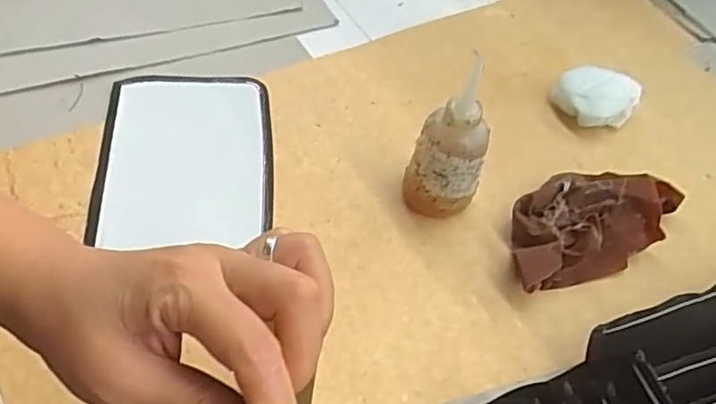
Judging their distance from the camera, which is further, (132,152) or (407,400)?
(132,152)

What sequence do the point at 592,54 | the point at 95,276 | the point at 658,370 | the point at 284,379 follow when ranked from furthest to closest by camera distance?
the point at 592,54
the point at 658,370
the point at 95,276
the point at 284,379

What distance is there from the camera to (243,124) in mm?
608

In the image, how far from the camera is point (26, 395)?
0.442 meters

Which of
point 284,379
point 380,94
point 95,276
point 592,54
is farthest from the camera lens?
point 592,54

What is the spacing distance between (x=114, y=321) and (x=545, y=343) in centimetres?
39.2

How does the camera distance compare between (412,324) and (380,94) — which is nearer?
(412,324)

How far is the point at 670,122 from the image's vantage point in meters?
0.672

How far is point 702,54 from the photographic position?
2.410 feet

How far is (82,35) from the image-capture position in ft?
2.071

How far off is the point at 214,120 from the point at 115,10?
0.182 metres

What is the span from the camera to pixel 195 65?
2.129 feet

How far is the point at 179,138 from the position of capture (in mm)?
601

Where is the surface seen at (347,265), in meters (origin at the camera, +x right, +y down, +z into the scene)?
(-0.009, 0.055, 0.534)

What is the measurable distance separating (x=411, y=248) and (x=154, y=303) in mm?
364

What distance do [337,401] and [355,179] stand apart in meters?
0.214

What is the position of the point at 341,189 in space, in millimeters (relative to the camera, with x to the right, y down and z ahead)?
(-15, -12, 586)

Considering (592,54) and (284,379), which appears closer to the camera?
(284,379)

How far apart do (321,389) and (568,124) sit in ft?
1.254

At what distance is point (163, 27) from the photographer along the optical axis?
0.671m

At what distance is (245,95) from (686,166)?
452mm

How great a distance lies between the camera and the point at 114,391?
0.685ft

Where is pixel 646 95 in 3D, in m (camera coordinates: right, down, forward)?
(0.319, -0.118, 0.690)
